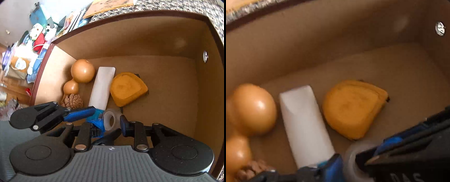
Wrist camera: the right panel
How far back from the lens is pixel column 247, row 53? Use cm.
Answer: Depth: 19.6 centimeters.
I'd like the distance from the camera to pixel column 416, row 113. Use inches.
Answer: Close to 8.2 inches.
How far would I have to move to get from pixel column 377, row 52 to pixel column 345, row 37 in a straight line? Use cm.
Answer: About 5.6 centimeters apart.
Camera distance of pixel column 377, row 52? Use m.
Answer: Somewhere near 0.260 meters.
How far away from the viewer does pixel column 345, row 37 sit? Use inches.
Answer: About 9.0 inches.
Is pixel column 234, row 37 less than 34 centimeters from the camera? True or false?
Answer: True
